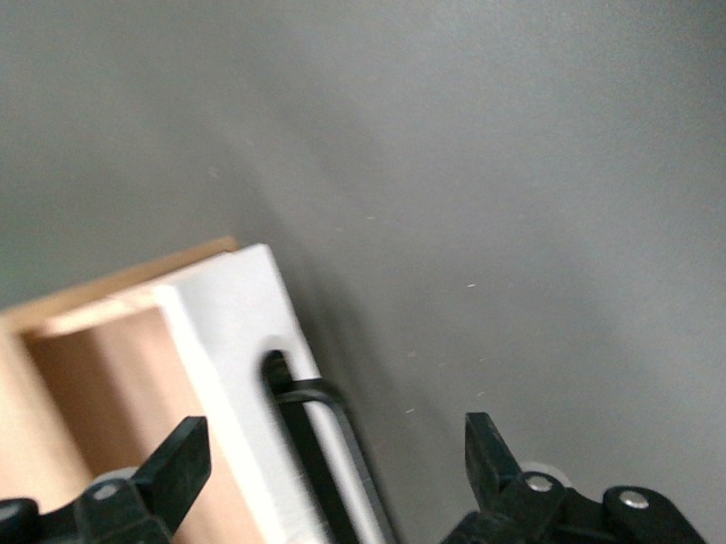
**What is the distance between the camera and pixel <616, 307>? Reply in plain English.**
I'd estimate 30.1 centimeters.

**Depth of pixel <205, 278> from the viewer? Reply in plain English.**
Estimated at 20.4 centimeters.

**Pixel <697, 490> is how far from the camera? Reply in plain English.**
That's 31.7 centimeters.

